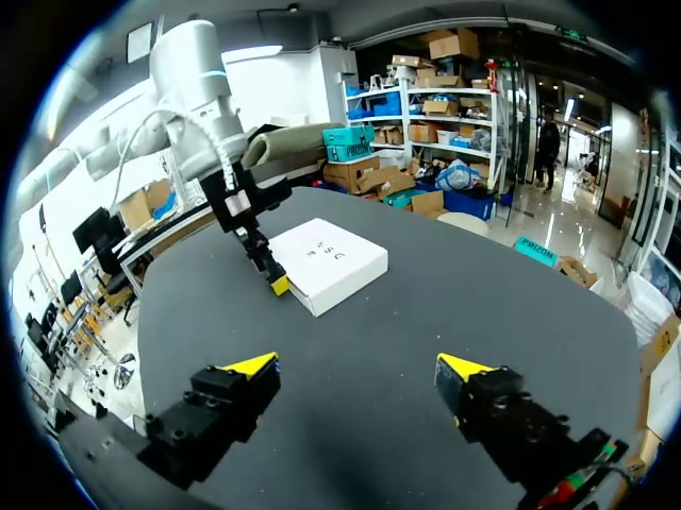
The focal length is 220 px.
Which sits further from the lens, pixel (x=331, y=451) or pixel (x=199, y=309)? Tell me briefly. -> pixel (x=199, y=309)
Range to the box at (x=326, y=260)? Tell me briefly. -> Maybe 13.5 inches.
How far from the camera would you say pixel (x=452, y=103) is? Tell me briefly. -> Looks like 68.8 inches.
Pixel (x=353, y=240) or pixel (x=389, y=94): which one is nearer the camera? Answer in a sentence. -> Pixel (x=353, y=240) is closest.
